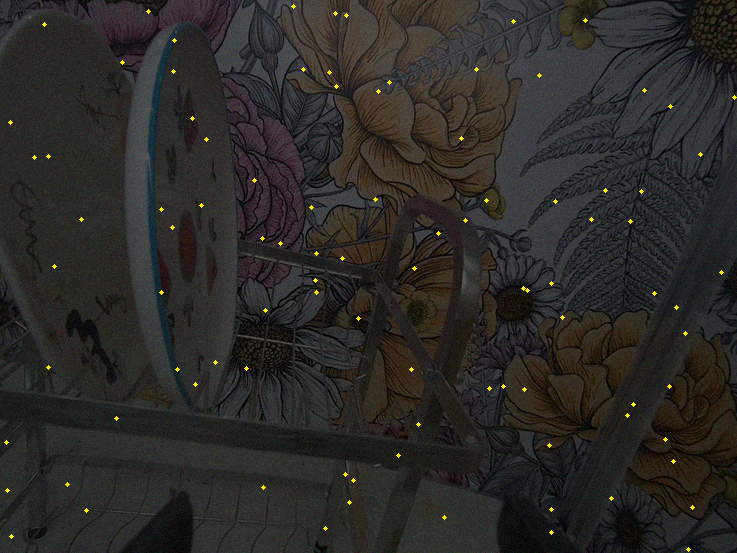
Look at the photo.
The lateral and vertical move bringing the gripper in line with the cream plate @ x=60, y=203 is 14.4 cm left and 3.3 cm up.
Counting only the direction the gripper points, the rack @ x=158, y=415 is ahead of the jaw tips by 5.0 cm.
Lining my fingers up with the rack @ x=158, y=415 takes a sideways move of 6.7 cm left.
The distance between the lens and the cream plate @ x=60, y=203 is 20.5 cm.
